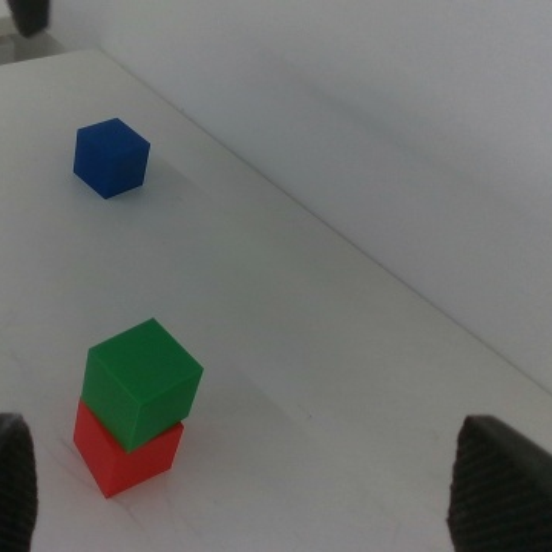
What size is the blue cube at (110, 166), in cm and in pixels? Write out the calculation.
Physical span ≈ 7.9 cm
Endpoints: (107, 198), (115, 119)
Span in the image = √((115 − 107)² + (198 − 119)²) = 79 px
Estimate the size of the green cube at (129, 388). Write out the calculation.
Physical span ≈ 7.1 cm
Endpoints: (96, 417), (180, 347)
Span in the image = √((180 − 96)² + (417 − 347)²) = 109 px
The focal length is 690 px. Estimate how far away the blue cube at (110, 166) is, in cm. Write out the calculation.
Depth = focal length × physical span / span in the image = 690 × 7.9 / 79 = 69.0 cm
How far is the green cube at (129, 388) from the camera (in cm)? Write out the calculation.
Depth = focal length × physical span / span in the image = 690 × 7.1 / 109 = 44.9 cm
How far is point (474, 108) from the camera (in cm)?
58.7
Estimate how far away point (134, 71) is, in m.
0.89
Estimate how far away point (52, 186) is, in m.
0.66
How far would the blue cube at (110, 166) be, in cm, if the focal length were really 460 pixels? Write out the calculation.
Depth = focal length × physical span / span in the image = 460 × 7.9 / 79 = 46.0 cm
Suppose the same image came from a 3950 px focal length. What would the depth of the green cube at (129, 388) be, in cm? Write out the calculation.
Depth = focal length × physical span / span in the image = 3950 × 7.1 / 109 = 257.3 cm
